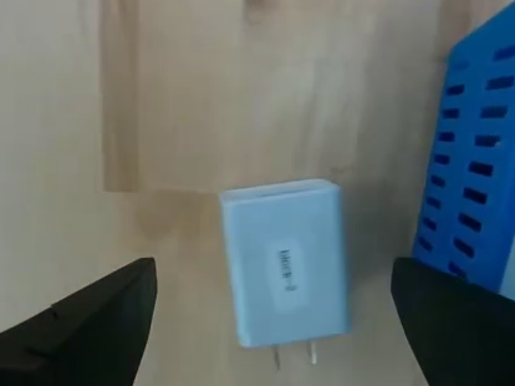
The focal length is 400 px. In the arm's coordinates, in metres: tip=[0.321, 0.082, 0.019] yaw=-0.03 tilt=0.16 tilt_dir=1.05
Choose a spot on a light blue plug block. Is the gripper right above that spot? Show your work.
Light blue plug block: pixel (284, 277)
Spot straight below the gripper: (272, 258)
Gap right in the picture ≈ 0.004 m
Gap up in the picture ≈ -0.006 m
Picture right, in the arm's axes = (cos(yaw), sin(yaw)) = (cos(-0.03), sin(-0.03)) = (1.000, -0.030)
Picture up, in the arm's axes = (-sin(yaw), cos(yaw)) = (0.030, 1.000)
Move = gap right × picture right + gap up × picture up = 0.004 × (1.000, -0.030) + (-0.006) × (0.030, 1.000) = (0.004, -0.006) m
Goal = tip + move = (0.321, 0.082) + (0.004, -0.006) = (0.325, 0.076) m
Length of the move = √(0.004² + (-0.006)²) = 0.007 m
Lined up (within 0.02 m)? 0.007 < 0.02, so yes
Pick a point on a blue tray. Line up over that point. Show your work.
Blue tray: pixel (487, 161)
Spot straight below the gripper: (272, 258)
Gap right in the picture ≈ 0.048 m
Gap up in the picture ≈ 0.030 m
Picture right, in the arm's axes = (cos(yaw), sin(yaw)) = (cos(-0.03), sin(-0.03)) = (1.000, -0.030)
Picture up, in the arm's axes = (-sin(yaw), cos(yaw)) = (0.030, 1.000)
Move = gap right × picture right + gap up × picture up = 0.048 × (1.000, -0.030) + 0.030 × (0.030, 1.000) = (0.049, 0.029) m
Goal = tip + move = (0.321, 0.082) + (0.049, 0.029) = (0.370, 0.111) m
Length of the move = √(0.049² + 0.029²) = 0.057 m
Already lined up (within 0.02 m)? 0.057 ≥ 0.02, so no
